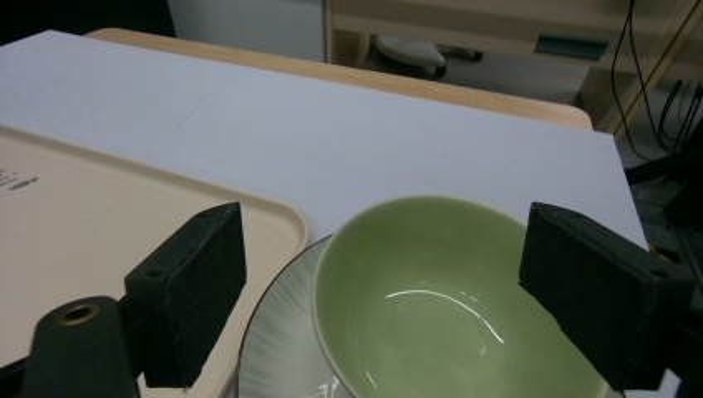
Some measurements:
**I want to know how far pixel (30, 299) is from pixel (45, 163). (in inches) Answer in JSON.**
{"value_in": 6.1}

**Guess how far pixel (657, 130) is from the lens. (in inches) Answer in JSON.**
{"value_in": 47.2}

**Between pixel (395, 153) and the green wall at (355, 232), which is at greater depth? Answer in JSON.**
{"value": null}

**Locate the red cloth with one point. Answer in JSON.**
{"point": null}

